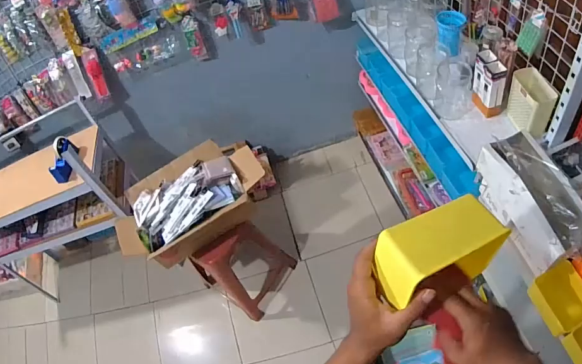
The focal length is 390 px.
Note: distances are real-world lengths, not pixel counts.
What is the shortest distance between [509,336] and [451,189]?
2.513 ft

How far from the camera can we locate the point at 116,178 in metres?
1.599

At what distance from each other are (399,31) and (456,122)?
1.134 feet

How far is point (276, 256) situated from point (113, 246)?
0.975 meters

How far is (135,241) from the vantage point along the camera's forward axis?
1.206m

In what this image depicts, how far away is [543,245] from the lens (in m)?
0.690

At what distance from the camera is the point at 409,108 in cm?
127.6

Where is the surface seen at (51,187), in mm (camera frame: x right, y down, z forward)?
(-923, 57, 1277)

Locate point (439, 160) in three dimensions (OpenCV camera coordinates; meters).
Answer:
(0.450, -0.062, 1.124)

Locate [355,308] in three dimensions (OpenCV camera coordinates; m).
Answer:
(0.070, 0.151, 0.441)

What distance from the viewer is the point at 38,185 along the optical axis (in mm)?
1280

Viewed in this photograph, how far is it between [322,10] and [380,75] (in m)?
0.343

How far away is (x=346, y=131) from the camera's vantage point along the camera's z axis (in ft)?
6.829

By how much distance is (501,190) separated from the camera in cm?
81.5

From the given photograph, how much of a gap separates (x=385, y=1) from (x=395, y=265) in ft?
3.770

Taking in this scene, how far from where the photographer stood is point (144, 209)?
126.3 centimetres

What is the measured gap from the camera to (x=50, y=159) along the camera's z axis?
126.9cm
